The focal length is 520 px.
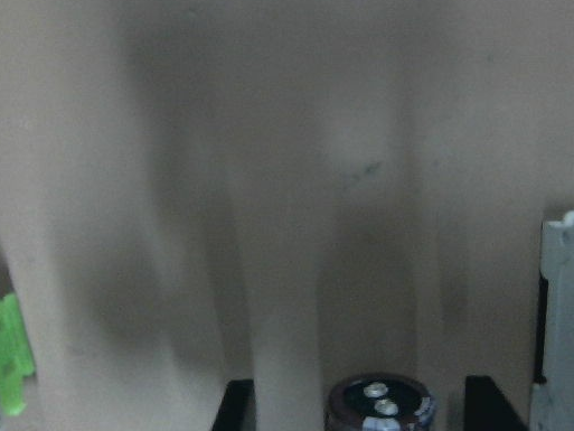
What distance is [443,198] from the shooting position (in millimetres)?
156

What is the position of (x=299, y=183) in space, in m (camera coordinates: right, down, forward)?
(0.004, -0.010, 0.154)

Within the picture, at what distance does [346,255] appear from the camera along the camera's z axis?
15.8cm

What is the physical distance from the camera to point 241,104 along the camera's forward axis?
0.492ft

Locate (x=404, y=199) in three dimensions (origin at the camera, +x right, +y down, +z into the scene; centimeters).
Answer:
(3.6, -0.5, 15.6)

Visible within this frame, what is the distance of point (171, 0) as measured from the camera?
0.145 meters

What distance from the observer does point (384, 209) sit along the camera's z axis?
15.6 cm

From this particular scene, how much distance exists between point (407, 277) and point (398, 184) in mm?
30

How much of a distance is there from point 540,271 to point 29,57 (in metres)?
0.163

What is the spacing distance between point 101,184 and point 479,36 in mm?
118

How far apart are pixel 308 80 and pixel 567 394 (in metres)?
0.117

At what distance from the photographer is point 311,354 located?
0.538 feet

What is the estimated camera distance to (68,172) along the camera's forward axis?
0.152 m

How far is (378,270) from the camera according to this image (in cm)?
15.9

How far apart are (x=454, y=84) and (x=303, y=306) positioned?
0.081 metres

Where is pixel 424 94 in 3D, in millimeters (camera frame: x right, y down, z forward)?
(41, -36, 150)

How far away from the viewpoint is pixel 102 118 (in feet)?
0.492
